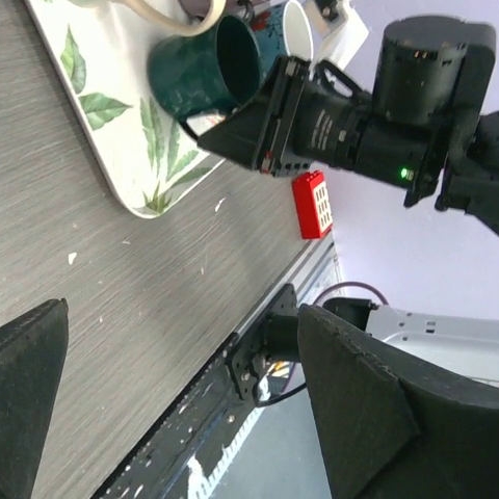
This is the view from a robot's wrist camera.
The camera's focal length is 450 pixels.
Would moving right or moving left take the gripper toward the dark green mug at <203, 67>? right
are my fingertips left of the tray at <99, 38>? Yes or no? no
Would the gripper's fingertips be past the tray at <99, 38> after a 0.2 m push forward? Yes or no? no
